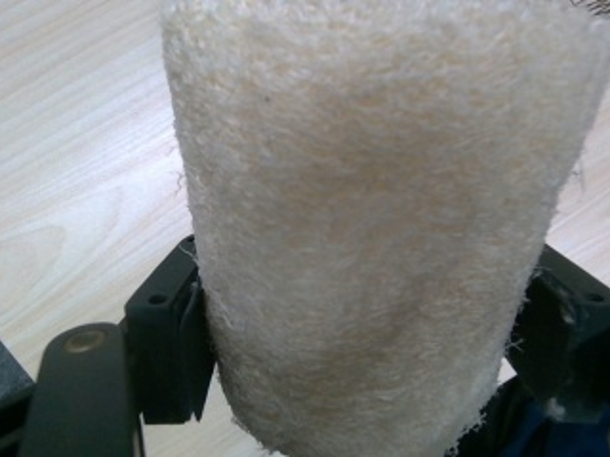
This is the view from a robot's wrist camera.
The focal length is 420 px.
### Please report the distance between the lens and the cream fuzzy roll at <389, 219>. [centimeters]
The camera is 5.2 cm from the cream fuzzy roll at <389, 219>.

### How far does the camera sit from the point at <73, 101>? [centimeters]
About 23.9 cm.

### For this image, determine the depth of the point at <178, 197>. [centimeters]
Estimated at 25.3 cm.

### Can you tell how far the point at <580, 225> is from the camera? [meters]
Depth: 0.282 m.

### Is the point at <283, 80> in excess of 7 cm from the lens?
no

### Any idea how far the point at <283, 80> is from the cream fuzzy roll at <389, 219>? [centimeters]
Roughly 2.1 cm.

